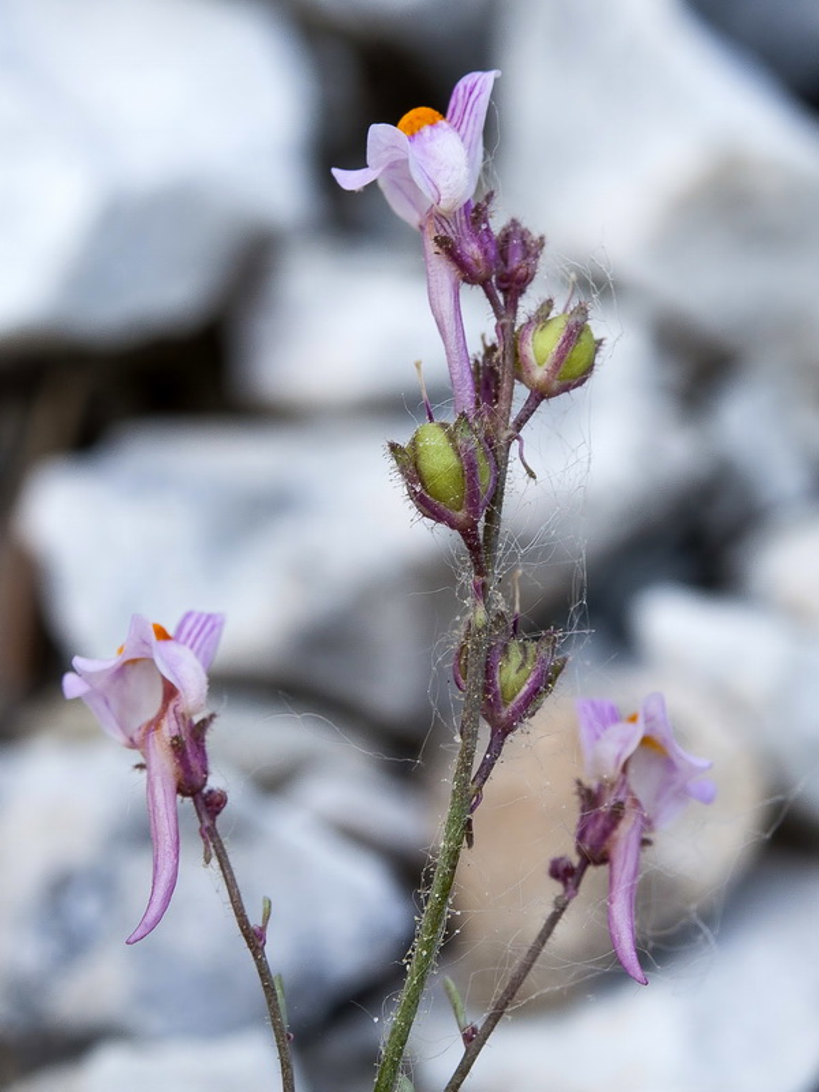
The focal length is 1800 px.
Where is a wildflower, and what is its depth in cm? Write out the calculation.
Pixel: (434, 199)
Opposite edges: (426, 107), (456, 412)
Apparent size = √((456 − 426)² + (412 − 107)²) = 306 px
Real size ≈ 1.8 cm
Distance from the camera = focal length × real size / apparent size = 1800 × 1.8 / 306 = 10.6 cm
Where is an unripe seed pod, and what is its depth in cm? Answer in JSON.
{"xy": [575, 354], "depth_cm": 10.5}
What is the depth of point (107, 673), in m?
0.109
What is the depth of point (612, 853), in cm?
11.4
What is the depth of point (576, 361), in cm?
10.5
